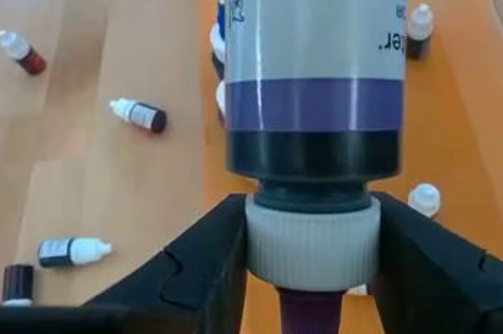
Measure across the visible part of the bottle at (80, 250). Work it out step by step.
Physical span ≈ 4.8 cm
Endpoints: (38, 254), (111, 248)
Span in the image = √((111 - 38)² + (254 - 248)²) = 73 px
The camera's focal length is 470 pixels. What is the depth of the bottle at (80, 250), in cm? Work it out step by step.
Depth = focal length × physical span / span in the image = 470 × 4.8 / 73 = 30.9 cm
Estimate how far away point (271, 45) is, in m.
0.082
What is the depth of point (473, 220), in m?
0.292
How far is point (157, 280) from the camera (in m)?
0.065
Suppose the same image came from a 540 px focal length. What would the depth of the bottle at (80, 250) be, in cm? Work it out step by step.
Depth = focal length × physical span / span in the image = 540 × 4.8 / 73 = 35.5 cm
